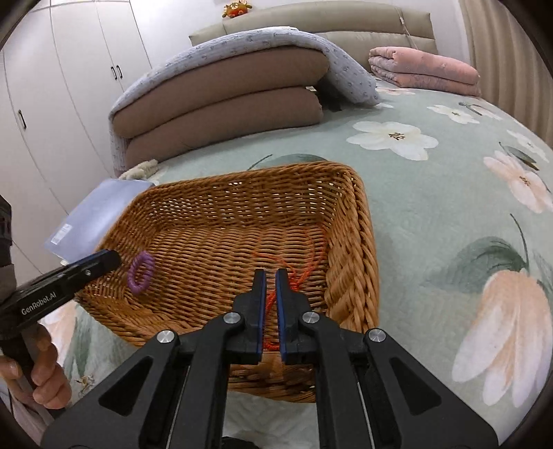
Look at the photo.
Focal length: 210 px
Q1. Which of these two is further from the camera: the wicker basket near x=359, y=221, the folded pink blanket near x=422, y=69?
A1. My answer is the folded pink blanket.

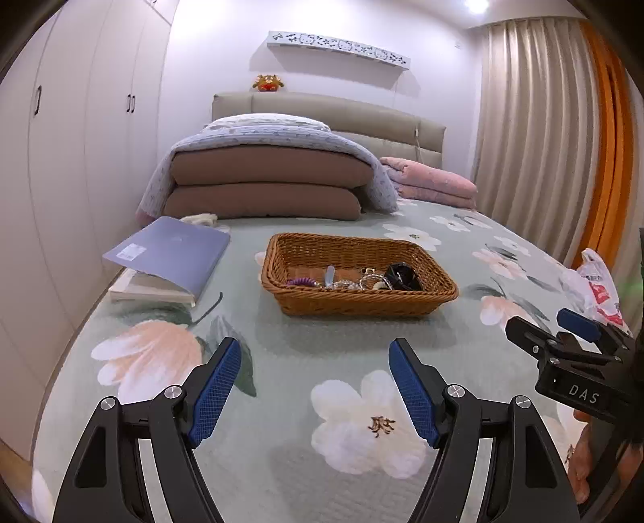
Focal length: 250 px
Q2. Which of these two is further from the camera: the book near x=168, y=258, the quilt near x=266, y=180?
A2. My answer is the quilt.

